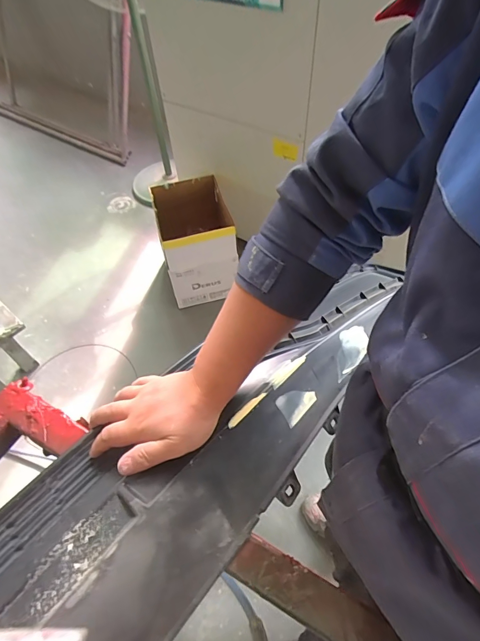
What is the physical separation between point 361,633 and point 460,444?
0.260m

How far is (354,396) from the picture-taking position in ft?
1.195

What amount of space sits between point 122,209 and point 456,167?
6.683 ft

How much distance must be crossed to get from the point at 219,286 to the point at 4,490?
0.969 metres

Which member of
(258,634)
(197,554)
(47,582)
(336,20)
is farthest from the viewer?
(336,20)

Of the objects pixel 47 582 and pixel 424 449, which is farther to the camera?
pixel 47 582

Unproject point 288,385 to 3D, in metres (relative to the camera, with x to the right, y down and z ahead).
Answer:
(0.056, 0.075, 0.436)

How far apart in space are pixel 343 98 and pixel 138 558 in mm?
1150

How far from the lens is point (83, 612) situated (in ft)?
0.986

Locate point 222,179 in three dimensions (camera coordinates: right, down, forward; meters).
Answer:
(-0.071, -0.573, 1.542)

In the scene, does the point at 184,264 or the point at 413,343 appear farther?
the point at 184,264

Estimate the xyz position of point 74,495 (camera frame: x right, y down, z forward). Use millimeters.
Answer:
(-168, 177, 383)

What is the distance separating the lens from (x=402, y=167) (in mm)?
259

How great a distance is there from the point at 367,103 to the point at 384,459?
0.876 feet

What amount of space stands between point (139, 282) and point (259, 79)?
3.082ft

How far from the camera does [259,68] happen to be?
1.111m

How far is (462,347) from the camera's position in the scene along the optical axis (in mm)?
200

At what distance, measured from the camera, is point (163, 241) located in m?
1.284

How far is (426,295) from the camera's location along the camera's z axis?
0.212 metres

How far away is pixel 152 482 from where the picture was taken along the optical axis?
35.8 centimetres

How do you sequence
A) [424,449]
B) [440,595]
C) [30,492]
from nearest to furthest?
[424,449]
[440,595]
[30,492]

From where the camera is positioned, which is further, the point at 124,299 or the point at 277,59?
the point at 124,299

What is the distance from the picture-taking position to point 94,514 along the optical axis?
1.124 feet
